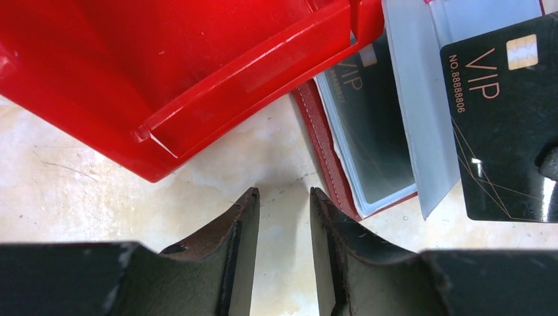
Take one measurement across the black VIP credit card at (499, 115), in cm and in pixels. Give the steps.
Real span: about 8.3 cm
Edge pixels: (499, 29), (499, 220)
Span in the image = 220 - 29 = 191 px
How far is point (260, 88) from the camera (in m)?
0.114
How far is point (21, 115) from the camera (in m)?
0.132
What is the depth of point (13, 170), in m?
0.133
